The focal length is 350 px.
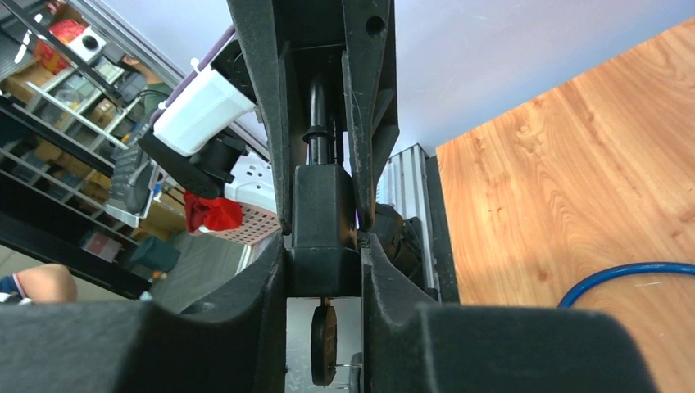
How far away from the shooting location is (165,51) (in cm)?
68.2

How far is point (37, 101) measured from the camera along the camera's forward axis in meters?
3.505

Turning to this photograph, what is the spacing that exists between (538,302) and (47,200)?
5.104 m

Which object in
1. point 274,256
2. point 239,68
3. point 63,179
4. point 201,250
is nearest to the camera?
point 274,256

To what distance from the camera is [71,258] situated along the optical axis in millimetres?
3550

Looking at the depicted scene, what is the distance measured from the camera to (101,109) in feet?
12.670

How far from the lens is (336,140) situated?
0.153 meters

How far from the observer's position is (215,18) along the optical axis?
0.625 m

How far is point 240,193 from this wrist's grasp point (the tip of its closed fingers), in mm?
356

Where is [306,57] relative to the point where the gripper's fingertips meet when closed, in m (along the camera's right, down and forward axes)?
(-0.012, -0.084, 0.018)

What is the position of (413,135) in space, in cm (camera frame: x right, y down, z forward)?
(15.4, -13.1, 78.7)

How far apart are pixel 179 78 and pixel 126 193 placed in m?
0.250

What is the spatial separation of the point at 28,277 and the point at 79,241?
3.906 metres

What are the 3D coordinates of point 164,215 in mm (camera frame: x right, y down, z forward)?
(-2076, 247, 4048)

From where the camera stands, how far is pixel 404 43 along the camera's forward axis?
638 mm

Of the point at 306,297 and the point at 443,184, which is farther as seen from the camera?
the point at 443,184

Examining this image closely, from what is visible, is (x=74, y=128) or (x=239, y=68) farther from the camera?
(x=74, y=128)

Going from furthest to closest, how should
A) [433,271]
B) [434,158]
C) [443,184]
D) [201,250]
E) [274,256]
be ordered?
[201,250]
[434,158]
[443,184]
[433,271]
[274,256]

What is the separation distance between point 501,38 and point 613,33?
0.584 feet

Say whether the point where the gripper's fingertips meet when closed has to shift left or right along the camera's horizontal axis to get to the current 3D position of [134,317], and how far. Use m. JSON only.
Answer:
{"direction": "left", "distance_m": 0.018}

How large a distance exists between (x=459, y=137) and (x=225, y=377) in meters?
0.720

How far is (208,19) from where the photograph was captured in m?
0.628

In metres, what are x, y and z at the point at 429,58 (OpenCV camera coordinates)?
(0.157, -0.252, 0.652)

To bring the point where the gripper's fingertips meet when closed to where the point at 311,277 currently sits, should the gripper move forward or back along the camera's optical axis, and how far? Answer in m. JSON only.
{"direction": "back", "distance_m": 0.030}

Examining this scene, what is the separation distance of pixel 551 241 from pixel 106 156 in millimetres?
4661

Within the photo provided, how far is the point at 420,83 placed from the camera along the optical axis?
2.272 ft

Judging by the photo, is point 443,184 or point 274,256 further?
point 443,184
